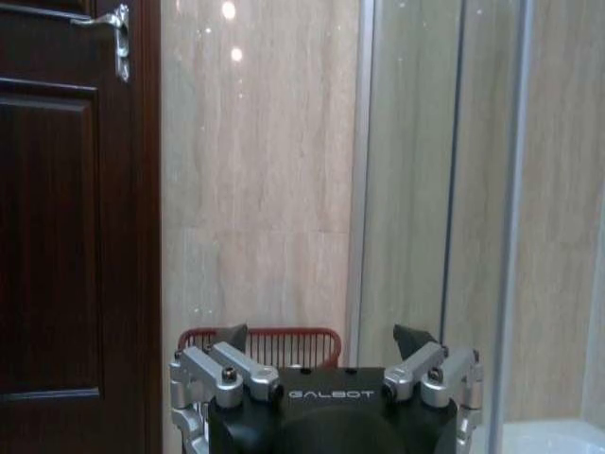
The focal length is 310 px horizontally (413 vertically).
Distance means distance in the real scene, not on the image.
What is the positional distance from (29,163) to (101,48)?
299mm

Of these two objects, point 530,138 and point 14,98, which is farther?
point 530,138

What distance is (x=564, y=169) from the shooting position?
0.990 meters

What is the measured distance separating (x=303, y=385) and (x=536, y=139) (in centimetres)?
112.5

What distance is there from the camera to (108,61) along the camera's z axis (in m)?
0.830

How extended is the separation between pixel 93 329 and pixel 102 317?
0.038 m

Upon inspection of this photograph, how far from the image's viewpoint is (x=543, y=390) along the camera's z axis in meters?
1.033

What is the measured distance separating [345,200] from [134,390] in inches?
29.59

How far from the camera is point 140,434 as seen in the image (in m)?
0.823

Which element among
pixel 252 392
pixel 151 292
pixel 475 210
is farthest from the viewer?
pixel 475 210

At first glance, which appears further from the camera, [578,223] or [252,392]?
[578,223]

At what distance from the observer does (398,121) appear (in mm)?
877

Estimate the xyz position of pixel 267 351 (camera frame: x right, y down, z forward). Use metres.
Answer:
(-0.109, 0.247, 0.853)

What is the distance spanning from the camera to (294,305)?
86.4cm

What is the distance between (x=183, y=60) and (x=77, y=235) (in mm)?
475

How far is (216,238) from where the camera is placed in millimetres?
814

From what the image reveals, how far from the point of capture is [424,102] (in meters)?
0.863

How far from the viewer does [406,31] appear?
2.804 feet

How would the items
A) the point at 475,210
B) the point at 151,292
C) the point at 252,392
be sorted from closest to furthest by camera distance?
the point at 252,392
the point at 151,292
the point at 475,210

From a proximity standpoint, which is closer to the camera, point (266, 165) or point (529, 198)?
point (266, 165)

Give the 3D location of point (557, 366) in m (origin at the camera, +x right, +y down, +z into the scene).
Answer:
(0.851, 0.341, 1.038)

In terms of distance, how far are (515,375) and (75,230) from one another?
1.390 meters

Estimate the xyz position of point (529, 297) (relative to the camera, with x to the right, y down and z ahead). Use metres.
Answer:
(0.730, 0.159, 0.998)
